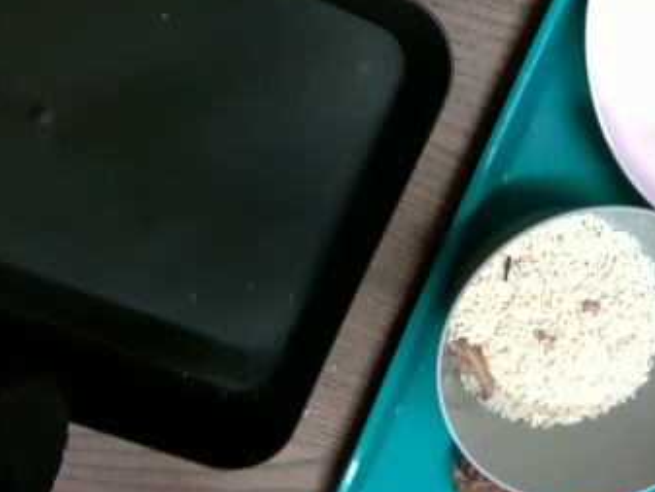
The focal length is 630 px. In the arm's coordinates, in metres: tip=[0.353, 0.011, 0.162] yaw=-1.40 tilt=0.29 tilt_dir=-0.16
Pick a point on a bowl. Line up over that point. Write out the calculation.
Bowl: at (589, 461)
Spot straight below the gripper: (327, 189)
Gap right in the image ≈ 0.105 m
Gap up in the image ≈ -0.109 m
Image right, in the arm's axes = (cos(yaw), sin(yaw)) = (cos(-1.40), sin(-1.40)) = (0.170, -0.985)
Image up, in the arm's axes = (-sin(yaw), cos(yaw)) = (0.985, 0.170)
Move = gap right · image right + gap up · image up = 0.105 · (0.170, -0.985) + (-0.109) · (0.985, 0.170) = (-0.090, -0.122) m
Target = tip + move = (0.353, 0.011) + (-0.090, -0.122) = (0.263, -0.111) m
Length of the move = √((-0.090)² + (-0.122)²) = 0.152 m
Lined up before moving (within 0.02 m)? 0.152 ≥ 0.02, so no
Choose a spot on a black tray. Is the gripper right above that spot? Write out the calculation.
Black tray: at (92, 102)
Spot straight below the gripper: (327, 189)
Gap right in the image ≈ -0.091 m
Gap up in the image ≈ 0.036 m
Image right, in the arm's axes = (cos(yaw), sin(yaw)) = (cos(-1.40), sin(-1.40)) = (0.170, -0.985)
Image up, in the arm's axes = (-sin(yaw), cos(yaw)) = (0.985, 0.170)
Move = gap right · image right + gap up · image up = -0.091 · (0.170, -0.985) + 0.036 · (0.985, 0.170) = (0.020, 0.096) m
Target = tip + move = (0.353, 0.011) + (0.020, 0.096) = (0.373, 0.107) m
Length of the move = √(0.020² + 0.096²) = 0.098 m
Lined up (within 0.02 m)? 0.098 ≥ 0.02, so no
